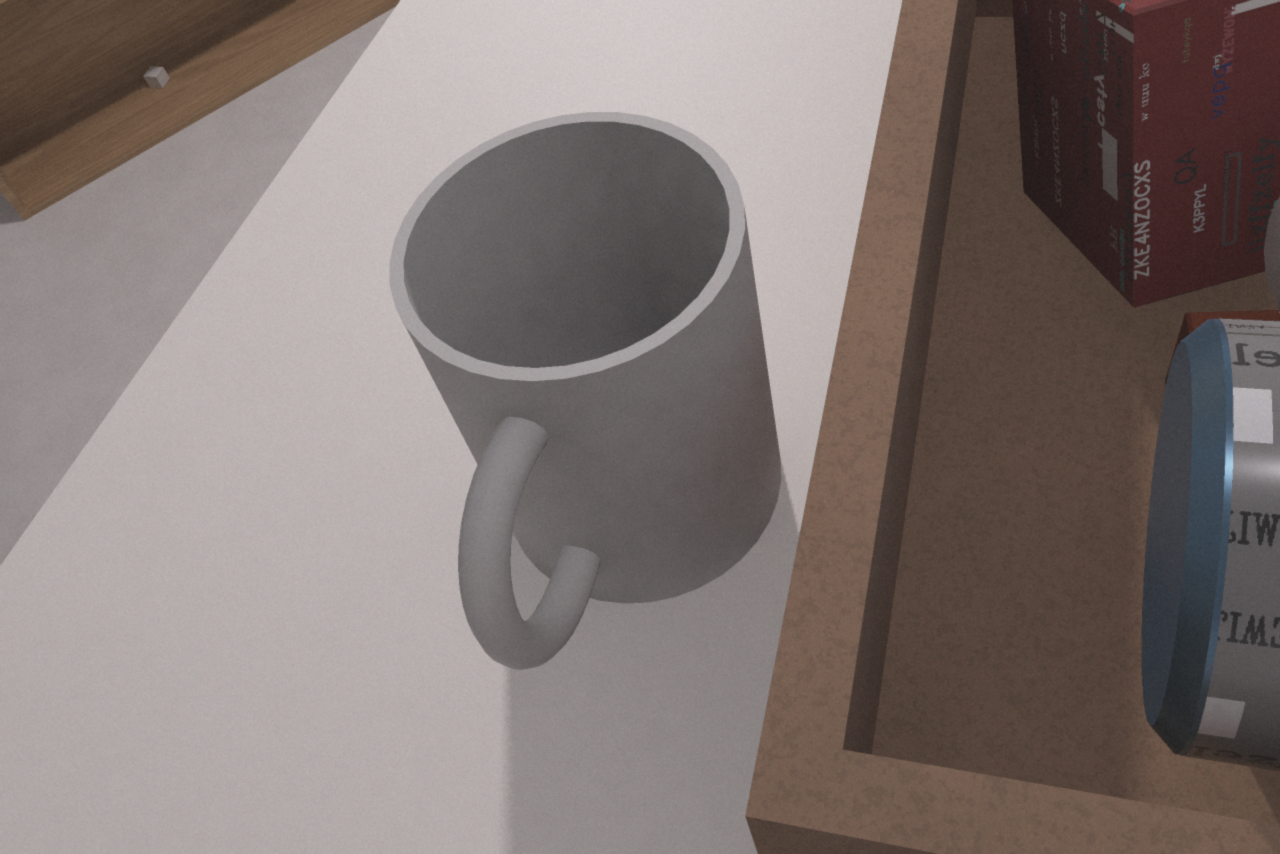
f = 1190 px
### distance from camera to the mug @ column 615, row 428? Answer in a sentence.
It's about 23.1 cm away.

### Tell me if the point at column 1234, row 658 is farther away than the point at column 627, row 488. Return a boolean.
False

### Can you tell how far the point at column 533, row 593 is from the camera? Tell me briefly.
Approximately 29.7 cm.

### Can you tell how far the point at column 472, row 281 is from the camera? Answer in a sentence.
That's 27.4 cm.

### Give me the range from the camera to the point at column 817, row 406. Tell me briefly.
About 31.5 cm from the camera.

